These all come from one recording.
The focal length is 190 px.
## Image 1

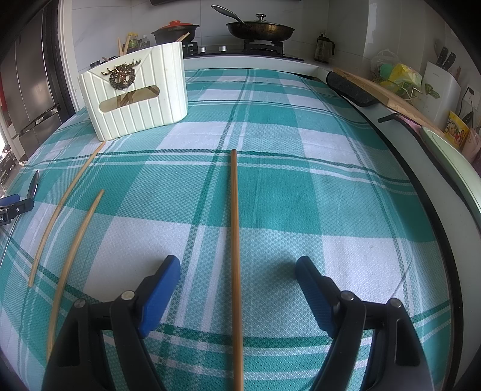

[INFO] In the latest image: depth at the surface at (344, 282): 4 inches
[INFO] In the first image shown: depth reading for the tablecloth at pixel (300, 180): 7 inches
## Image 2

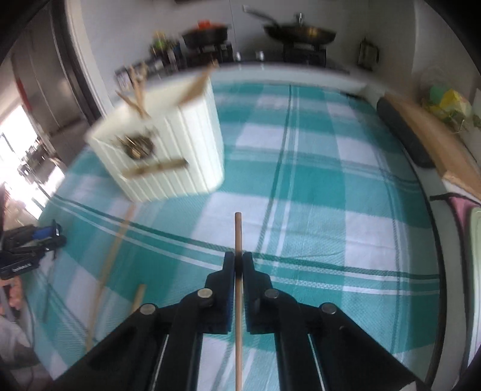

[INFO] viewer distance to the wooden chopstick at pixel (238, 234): 5 inches
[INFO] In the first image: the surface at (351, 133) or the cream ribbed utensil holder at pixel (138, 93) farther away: the surface at (351, 133)
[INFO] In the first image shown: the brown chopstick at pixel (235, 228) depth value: 5 inches
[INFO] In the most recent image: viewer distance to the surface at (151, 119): 6 inches
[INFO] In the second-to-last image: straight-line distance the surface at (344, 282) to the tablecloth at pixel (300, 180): 4 inches
